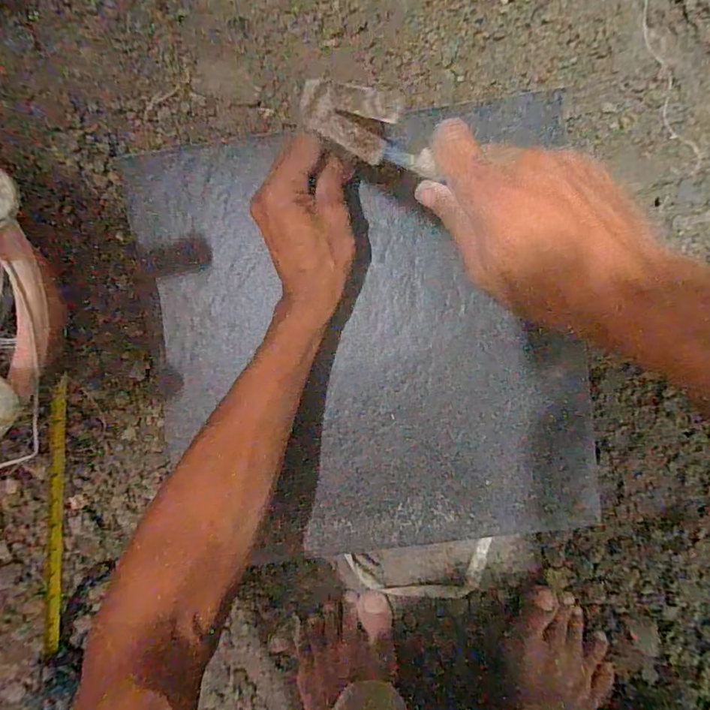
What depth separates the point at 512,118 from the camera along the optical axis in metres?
0.405

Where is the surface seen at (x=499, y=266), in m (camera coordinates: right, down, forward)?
(0.078, -0.048, 0.253)

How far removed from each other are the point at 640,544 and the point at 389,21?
538 mm

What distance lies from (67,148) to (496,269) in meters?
0.396

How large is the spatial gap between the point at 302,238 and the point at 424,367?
0.165 meters

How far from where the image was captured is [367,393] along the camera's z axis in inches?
17.17

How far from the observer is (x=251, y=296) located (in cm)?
42.9

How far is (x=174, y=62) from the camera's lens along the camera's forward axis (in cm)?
41.0

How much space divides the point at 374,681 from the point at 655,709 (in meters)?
0.260

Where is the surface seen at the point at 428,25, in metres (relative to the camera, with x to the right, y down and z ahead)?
(0.064, -0.286, 0.404)

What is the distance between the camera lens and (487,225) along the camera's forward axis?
24.9 cm

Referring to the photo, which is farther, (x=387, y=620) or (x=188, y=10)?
(x=387, y=620)

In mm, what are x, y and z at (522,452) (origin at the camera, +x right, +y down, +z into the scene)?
(158, 92, 439)

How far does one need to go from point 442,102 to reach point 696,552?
1.597 ft

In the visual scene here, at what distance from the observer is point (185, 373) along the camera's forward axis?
1.451 ft

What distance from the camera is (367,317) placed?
0.429 m

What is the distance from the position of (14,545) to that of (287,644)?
29.3 cm

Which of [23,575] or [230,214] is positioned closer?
[230,214]

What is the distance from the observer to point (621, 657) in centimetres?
44.1

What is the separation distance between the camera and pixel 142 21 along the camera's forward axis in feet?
1.323

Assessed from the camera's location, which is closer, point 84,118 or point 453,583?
point 84,118
